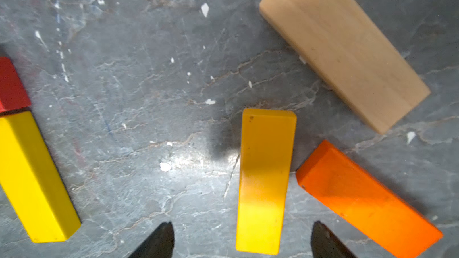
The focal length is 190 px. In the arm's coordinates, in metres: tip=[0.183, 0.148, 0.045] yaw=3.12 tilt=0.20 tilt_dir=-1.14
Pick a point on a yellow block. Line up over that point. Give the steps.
Yellow block: pixel (267, 126)
Going straight down, the gripper lands at: (252, 201)
Gap right in the picture ≈ 0.008 m
Gap up in the picture ≈ 0.044 m
Picture right, in the arm's axes = (cos(yaw), sin(yaw)) = (cos(3.12), sin(3.12)) = (-1.000, 0.022)
Picture up, in the arm's axes = (-sin(yaw), cos(yaw)) = (-0.022, -1.000)
Move = gap right × picture right + gap up × picture up = 0.008 × (-1.000, 0.022) + 0.044 × (-0.022, -1.000) = (-0.009, -0.044) m
Goal = tip + move = (0.183, 0.148) + (-0.009, -0.044) = (0.174, 0.104) m
Distance to move = √((-0.009)² + (-0.044)²) = 0.045 m
Lined up to begin with (within 0.02 m)? 0.045 ≥ 0.02, so no
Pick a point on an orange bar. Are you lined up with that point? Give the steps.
Orange bar: pixel (332, 177)
Going straight down, the gripper lands at: (252, 201)
Gap right in the picture ≈ 0.047 m
Gap up in the picture ≈ 0.015 m
Picture right, in the arm's axes = (cos(yaw), sin(yaw)) = (cos(3.12), sin(3.12)) = (-1.000, 0.022)
Picture up, in the arm's axes = (-sin(yaw), cos(yaw)) = (-0.022, -1.000)
Move = gap right × picture right + gap up × picture up = 0.047 × (-1.000, 0.022) + 0.015 × (-0.022, -1.000) = (-0.047, -0.014) m
Goal = tip + move = (0.183, 0.148) + (-0.047, -0.014) = (0.136, 0.134) m
Distance to move = √((-0.047)² + (-0.014)²) = 0.049 m
Lined up (within 0.02 m)? 0.049 ≥ 0.02, so no
